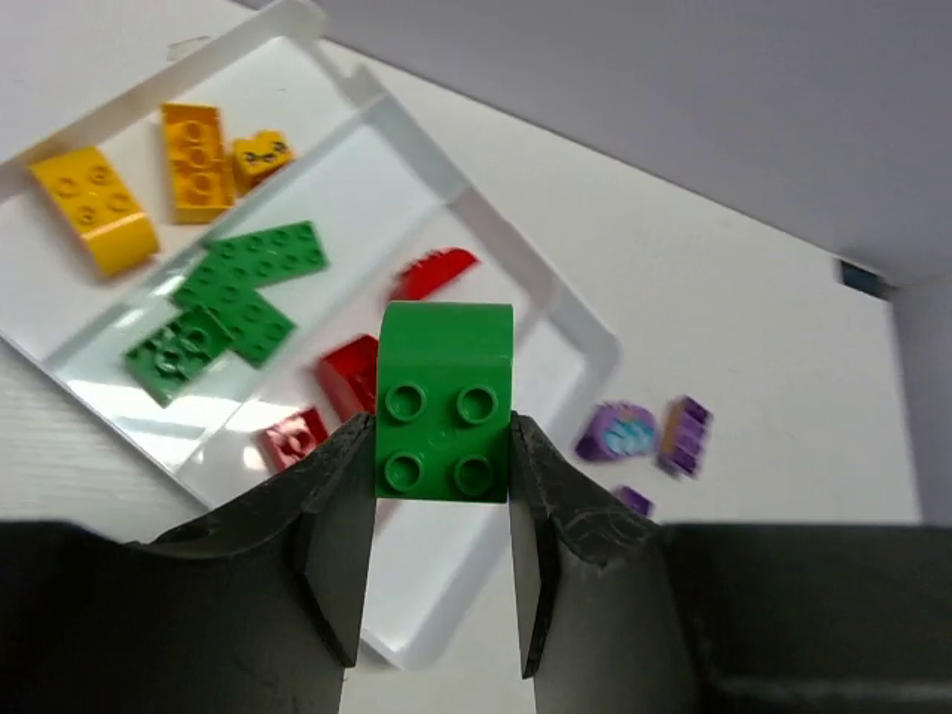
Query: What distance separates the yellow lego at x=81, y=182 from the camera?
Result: 11.2 in
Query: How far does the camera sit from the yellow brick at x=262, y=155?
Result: 13.3 in
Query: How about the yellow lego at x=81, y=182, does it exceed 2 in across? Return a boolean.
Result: false
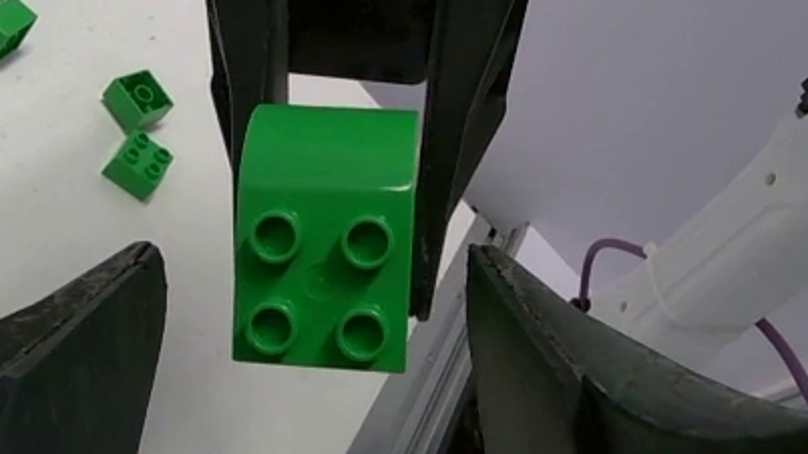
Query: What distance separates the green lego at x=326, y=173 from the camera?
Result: 5.6 in
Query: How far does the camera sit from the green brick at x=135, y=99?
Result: 20.4 in
